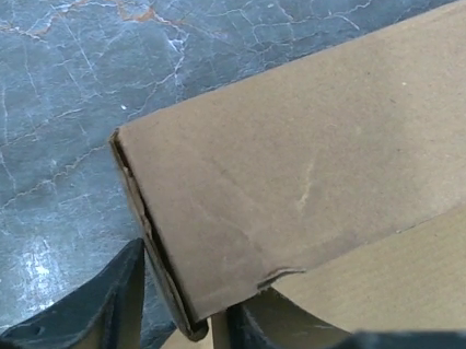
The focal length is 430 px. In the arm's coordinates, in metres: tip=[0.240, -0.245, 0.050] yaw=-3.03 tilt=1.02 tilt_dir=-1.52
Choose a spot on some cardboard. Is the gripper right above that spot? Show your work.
Cardboard: pixel (260, 182)
Where the gripper would land: (174, 252)
Error right in the image ~ 0.016 m
Error up in the image ~ 0.016 m
Image right, in the arm's axes = (cos(yaw), sin(yaw)) = (cos(-3.03), sin(-3.03)) = (-0.994, -0.111)
Image up, in the arm's axes = (-sin(yaw), cos(yaw)) = (0.111, -0.994)
Move = error right * image right + error up * image up = 0.016 * (-0.994, -0.111) + 0.016 * (0.111, -0.994) = (-0.014, -0.018) m
New position = tip + move = (0.240, -0.245) + (-0.014, -0.018) = (0.226, -0.263) m
Distance to move = sqrt((-0.014)**2 + (-0.018)**2) = 0.023 m
Lined up (within 0.02 m)? 0.023 >= 0.02, so no
